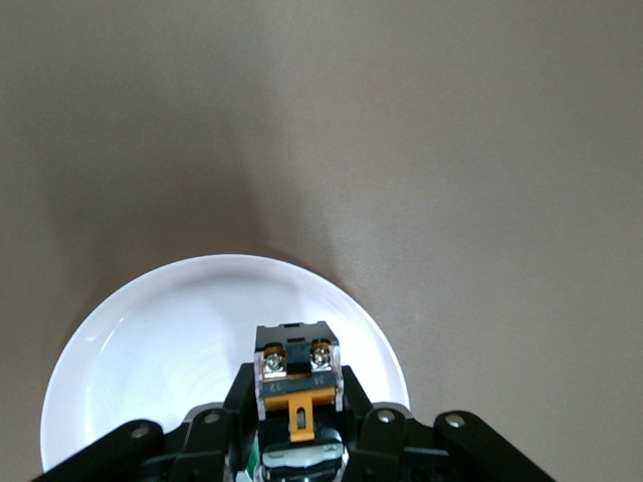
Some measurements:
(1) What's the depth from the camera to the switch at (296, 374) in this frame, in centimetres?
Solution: approximately 12.9 cm
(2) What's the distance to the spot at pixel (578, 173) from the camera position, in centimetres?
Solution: approximately 22.1 cm
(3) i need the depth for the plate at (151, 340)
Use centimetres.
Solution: approximately 19.9 cm
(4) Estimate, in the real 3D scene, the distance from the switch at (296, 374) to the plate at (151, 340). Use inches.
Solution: approximately 4.2 in
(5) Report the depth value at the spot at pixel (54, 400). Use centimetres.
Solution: approximately 19.0 cm
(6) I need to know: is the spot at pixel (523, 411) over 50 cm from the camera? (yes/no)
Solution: no
